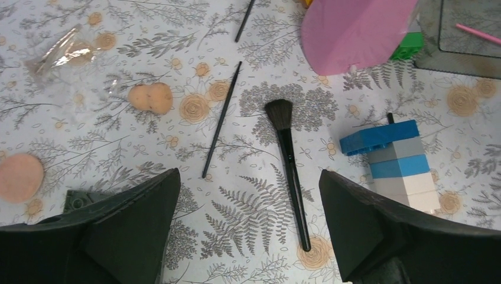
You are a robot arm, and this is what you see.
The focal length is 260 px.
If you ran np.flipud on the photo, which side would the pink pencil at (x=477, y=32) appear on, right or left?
Right.
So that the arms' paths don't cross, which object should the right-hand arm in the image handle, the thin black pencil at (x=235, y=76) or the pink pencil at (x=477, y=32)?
The pink pencil.
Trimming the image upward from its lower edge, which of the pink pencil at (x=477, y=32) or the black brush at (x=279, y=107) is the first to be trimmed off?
The black brush.
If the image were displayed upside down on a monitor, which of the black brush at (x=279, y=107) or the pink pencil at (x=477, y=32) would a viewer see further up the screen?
The black brush.
